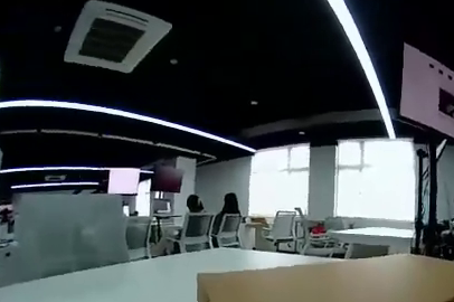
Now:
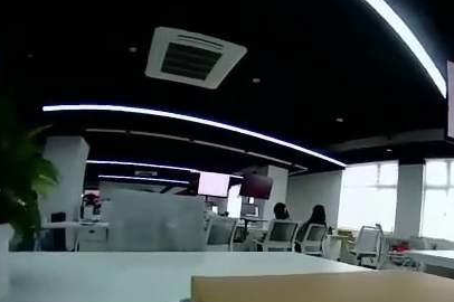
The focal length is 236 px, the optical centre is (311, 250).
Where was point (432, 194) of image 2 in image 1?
[345, 174]
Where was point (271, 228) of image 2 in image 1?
[186, 223]
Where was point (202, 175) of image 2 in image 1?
[112, 172]
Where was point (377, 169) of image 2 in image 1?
[287, 153]
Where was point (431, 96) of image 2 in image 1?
[353, 78]
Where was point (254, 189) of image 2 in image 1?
[166, 183]
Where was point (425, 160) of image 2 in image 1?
[338, 141]
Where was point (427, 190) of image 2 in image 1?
[340, 171]
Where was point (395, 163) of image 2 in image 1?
[306, 146]
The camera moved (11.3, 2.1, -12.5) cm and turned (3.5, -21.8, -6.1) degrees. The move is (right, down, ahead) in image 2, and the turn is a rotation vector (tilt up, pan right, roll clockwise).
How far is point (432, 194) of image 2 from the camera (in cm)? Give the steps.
Same point in image 1: (345, 174)
Lens distortion: too large to triangulate
Depth ≈ 454.2 cm
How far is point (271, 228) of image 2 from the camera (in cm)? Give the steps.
Same point in image 1: (186, 223)
Lens distortion: too large to triangulate
Depth ≈ 295.0 cm
